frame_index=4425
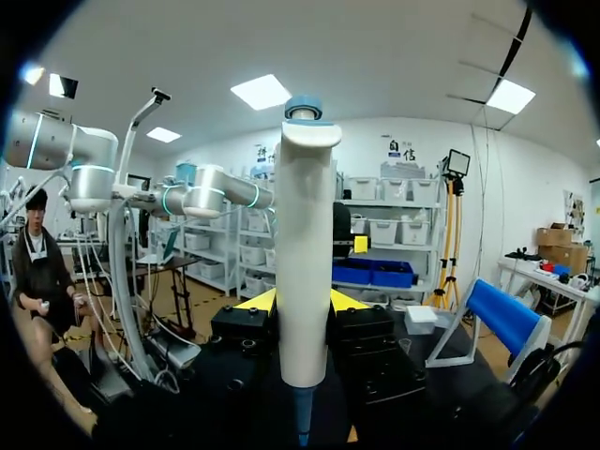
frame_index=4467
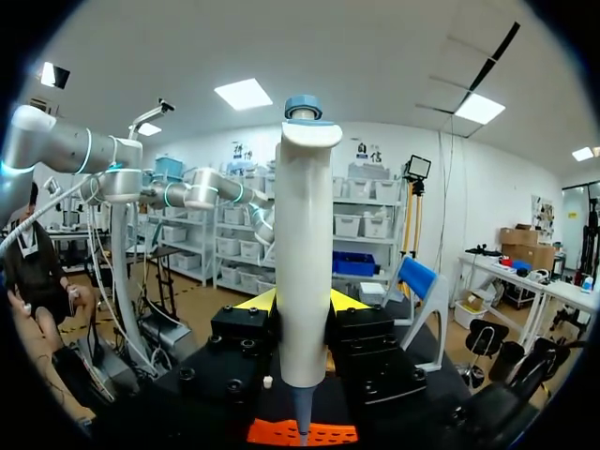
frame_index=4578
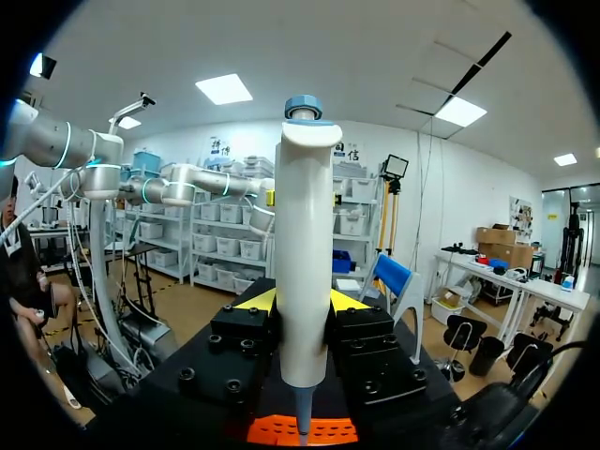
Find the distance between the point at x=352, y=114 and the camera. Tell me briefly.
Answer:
2.50m, roughly.
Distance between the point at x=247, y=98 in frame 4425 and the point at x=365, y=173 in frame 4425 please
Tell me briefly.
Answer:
My estimate is 1.79m.
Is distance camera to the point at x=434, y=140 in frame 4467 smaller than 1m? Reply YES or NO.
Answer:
NO
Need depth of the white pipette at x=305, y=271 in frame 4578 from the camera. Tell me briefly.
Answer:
About 0.08m from the camera.
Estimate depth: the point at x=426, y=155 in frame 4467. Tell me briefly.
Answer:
Its depth is about 2.42m.
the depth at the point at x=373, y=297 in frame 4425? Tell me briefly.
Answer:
I'd say 2.06m.
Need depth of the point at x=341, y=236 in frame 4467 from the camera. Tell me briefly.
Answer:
The point at x=341, y=236 in frame 4467 sits about 2.11m away.
